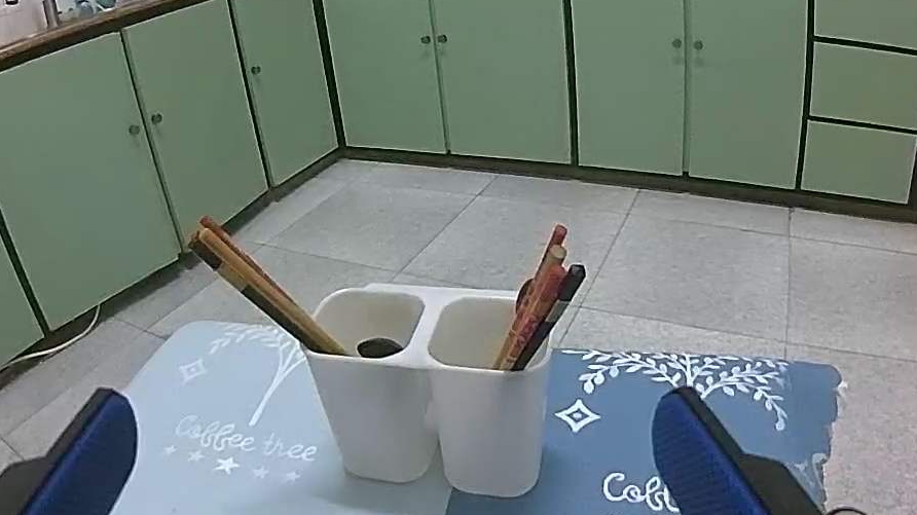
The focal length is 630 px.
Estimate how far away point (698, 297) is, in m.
1.37
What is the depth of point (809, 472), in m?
0.36
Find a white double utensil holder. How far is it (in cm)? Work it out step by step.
Pixel: (419, 400)
Edge pixels: (312, 377), (545, 399)
Span in the image = √((545 - 312)² + (399 - 377)²) = 234 px
Actual span ≈ 14.2 cm
Distance = focal length · actual span / span in the image = 630 · 14.2 / 234 = 38.2 cm
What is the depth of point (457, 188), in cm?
210.6
